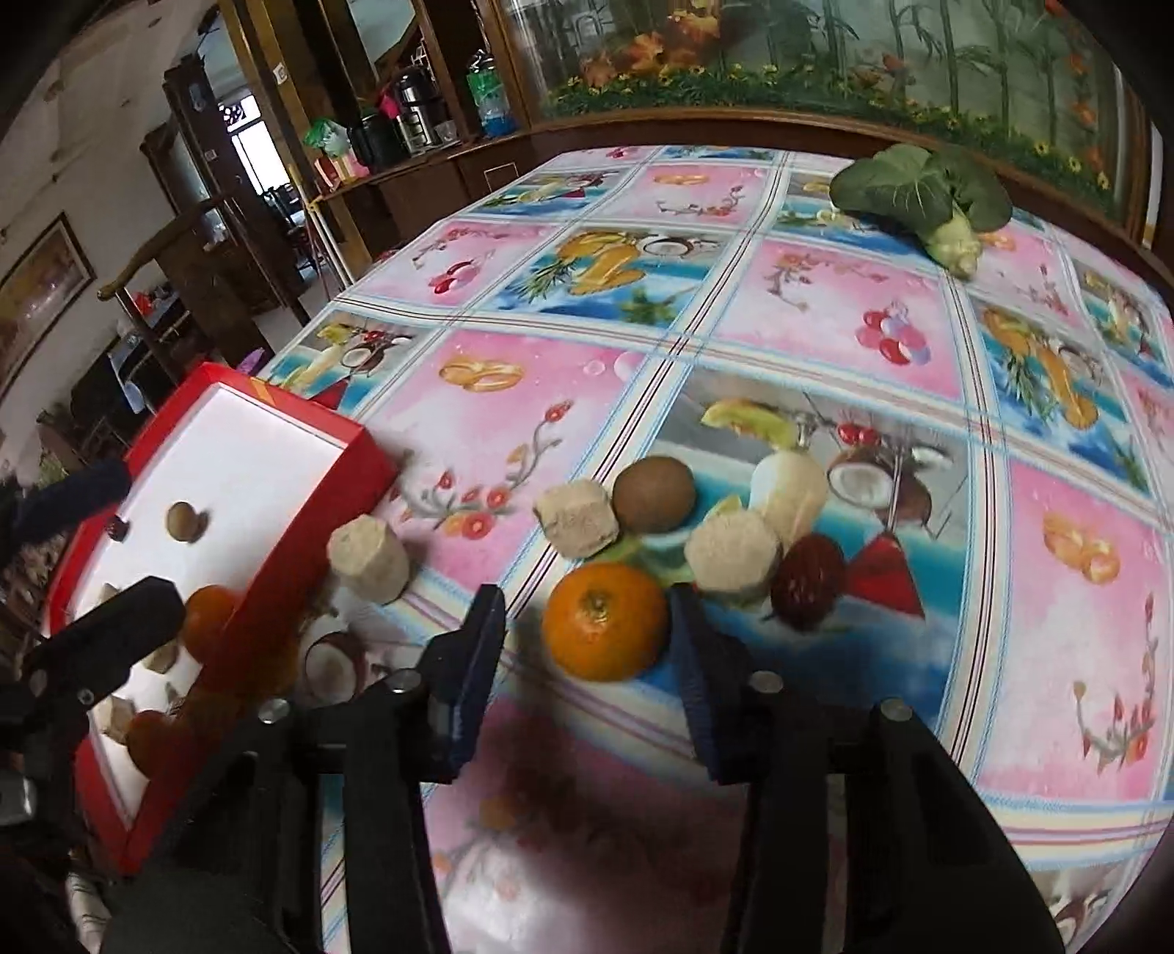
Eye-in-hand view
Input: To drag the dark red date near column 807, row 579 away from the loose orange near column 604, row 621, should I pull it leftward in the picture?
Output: no
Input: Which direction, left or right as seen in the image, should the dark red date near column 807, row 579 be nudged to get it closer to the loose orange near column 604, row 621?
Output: left
